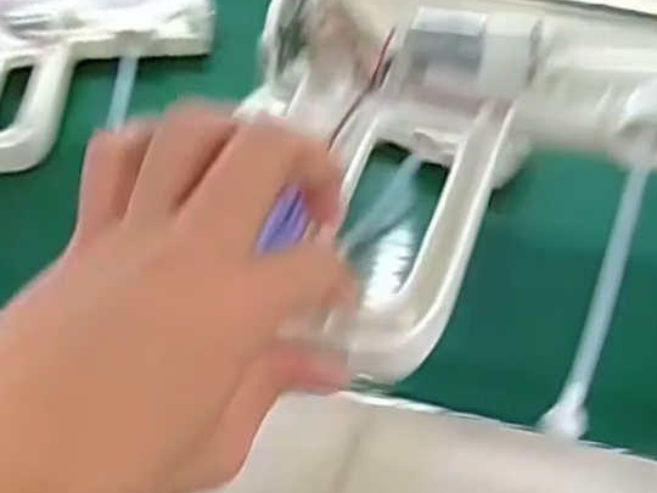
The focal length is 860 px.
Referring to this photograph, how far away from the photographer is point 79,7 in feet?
2.427

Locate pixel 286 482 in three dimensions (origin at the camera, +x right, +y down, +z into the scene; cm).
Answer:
(-2.3, 13.4, 47.6)

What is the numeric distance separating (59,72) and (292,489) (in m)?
0.419

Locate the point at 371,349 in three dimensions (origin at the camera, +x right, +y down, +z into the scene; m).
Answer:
(0.015, 0.035, 0.285)

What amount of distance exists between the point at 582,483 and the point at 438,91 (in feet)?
0.739

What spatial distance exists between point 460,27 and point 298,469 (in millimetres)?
257

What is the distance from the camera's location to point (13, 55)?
72.3cm

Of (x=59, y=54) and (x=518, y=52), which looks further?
(x=59, y=54)

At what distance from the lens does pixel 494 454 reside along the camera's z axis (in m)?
0.456

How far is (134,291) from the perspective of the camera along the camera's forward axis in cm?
23.8

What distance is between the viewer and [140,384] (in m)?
0.225

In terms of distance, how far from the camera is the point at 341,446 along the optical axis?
1.581 ft

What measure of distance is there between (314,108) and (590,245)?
11.73 inches

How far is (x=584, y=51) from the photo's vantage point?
1.140 ft

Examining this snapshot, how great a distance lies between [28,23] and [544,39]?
529 millimetres

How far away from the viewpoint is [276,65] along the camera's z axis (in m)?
0.359

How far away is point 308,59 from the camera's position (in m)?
0.367

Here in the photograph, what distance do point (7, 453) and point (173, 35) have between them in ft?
1.856

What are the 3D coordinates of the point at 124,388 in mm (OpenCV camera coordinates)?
(-52, 37, 223)
